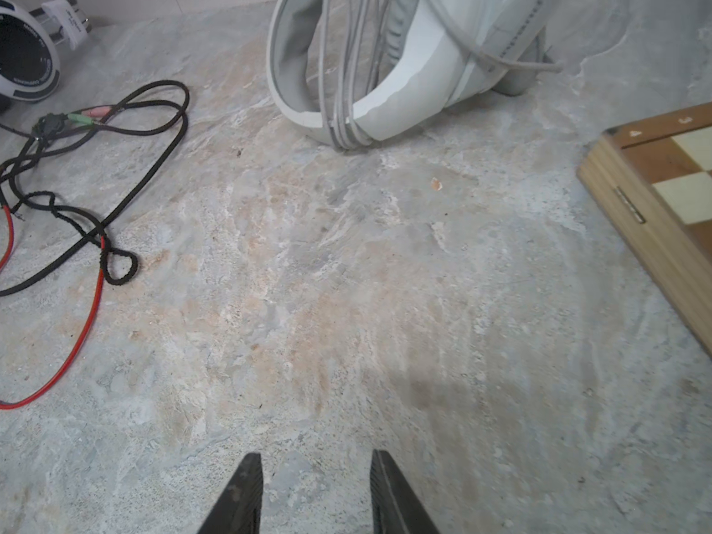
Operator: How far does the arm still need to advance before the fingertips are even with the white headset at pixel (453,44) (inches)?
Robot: The white headset at pixel (453,44): 5.4 in.
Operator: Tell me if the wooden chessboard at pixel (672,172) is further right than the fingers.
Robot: Yes
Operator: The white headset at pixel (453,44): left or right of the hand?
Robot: For the white headset at pixel (453,44), it's right.
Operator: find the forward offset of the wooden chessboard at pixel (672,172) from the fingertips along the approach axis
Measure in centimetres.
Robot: The wooden chessboard at pixel (672,172): 10.6 cm.
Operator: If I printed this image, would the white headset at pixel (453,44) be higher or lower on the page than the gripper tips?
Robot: The white headset at pixel (453,44) is higher in the image.
